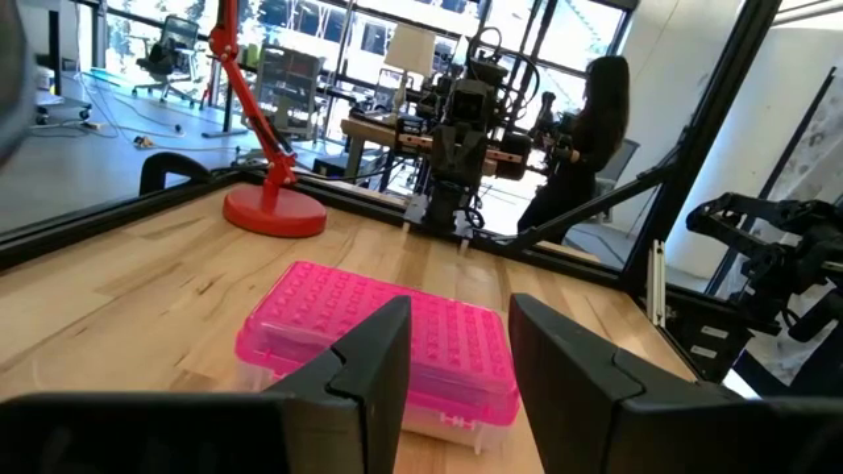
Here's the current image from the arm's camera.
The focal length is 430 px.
Hey, is the pink lid at pixel (323, 298) within 14 in of your fingertips right now? Return JSON.
Answer:
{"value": true}
